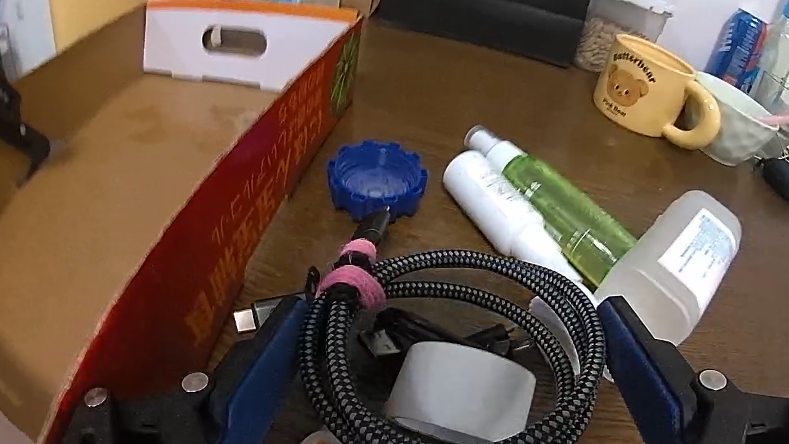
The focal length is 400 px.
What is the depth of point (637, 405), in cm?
7.7
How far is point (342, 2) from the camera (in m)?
0.487
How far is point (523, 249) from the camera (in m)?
0.190
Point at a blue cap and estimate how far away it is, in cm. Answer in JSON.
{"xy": [368, 174], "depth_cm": 21.8}
